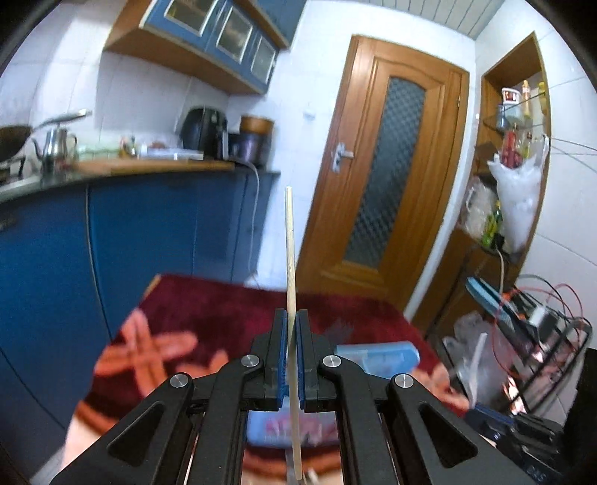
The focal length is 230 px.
The point at (460, 230) has a depth from the camera of 105.1 cm.
The nearer to the camera, of the point at (229, 166) and the point at (323, 195), is the point at (229, 166).
The point at (304, 207) lies at roughly 151.5 cm from the camera.
The depth of the point at (378, 194) is 130.6 cm.
